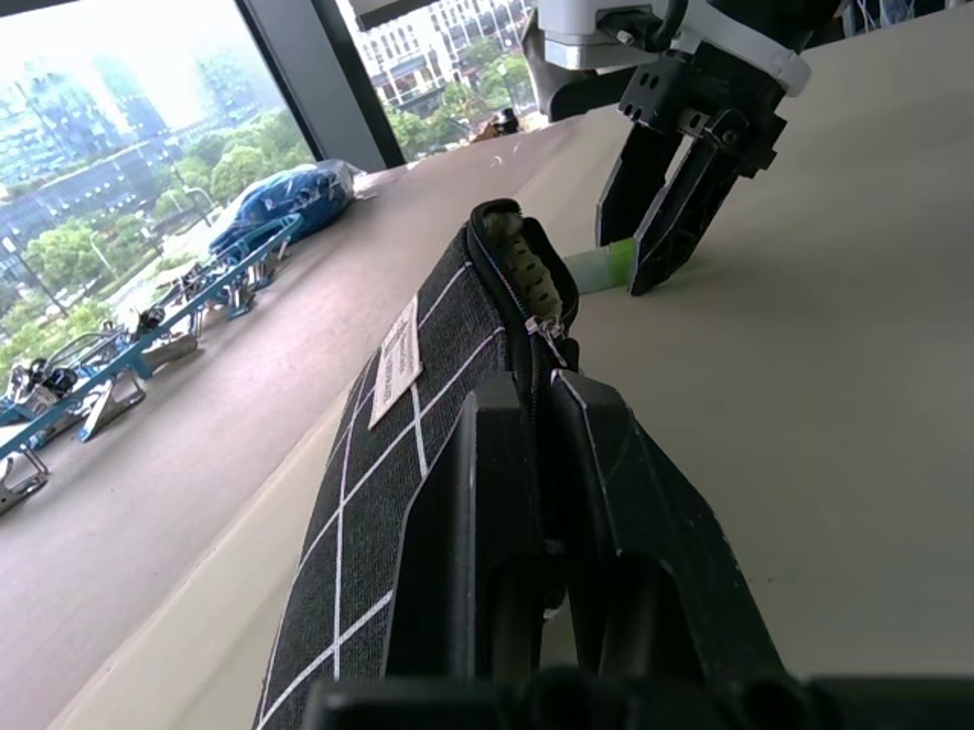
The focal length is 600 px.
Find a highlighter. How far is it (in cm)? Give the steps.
Position in the image: (604, 268)
Endpoints: (598, 248), (610, 287)
Size in the image = sqrt((610 - 598)**2 + (287 - 248)**2) = 41 px
Real size ~ 2.0 cm
Depth = focal length * real size / size in the image = 600 * 2.0 / 41 = 29.3 cm
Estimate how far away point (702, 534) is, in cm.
6.6
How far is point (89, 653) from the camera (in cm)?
23.3
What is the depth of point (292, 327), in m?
0.44
